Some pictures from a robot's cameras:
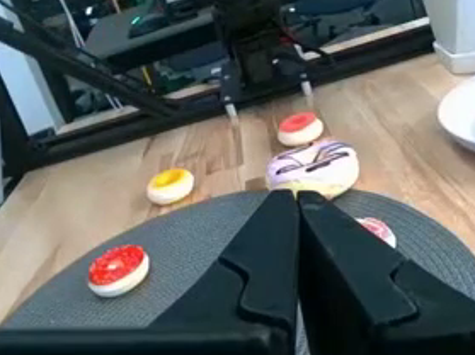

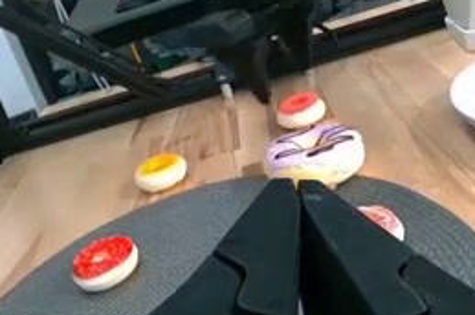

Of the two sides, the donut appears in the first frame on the left.
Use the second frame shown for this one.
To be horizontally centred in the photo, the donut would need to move right.
